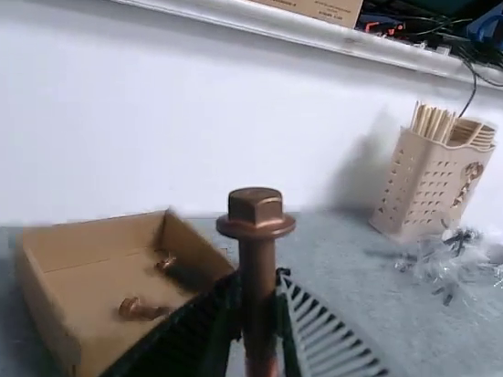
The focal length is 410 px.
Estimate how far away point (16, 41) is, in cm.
37.3
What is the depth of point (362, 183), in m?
0.71
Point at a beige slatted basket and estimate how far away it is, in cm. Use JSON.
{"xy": [434, 175], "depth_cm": 64.9}
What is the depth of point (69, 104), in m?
0.42
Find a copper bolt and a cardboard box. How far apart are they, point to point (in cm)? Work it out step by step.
Copper bolt: pixel (131, 309), depth ≈ 33.8 cm
Cardboard box: pixel (79, 269), depth ≈ 39.7 cm
Gap in the image plane ≈ 7.4 cm
Depth gap = 39.7 − 33.8 = 5.9 cm
Total distance = √(gap in the image plane² + depth gap²) = √(7.4² + 5.9²) = 9.5 cm
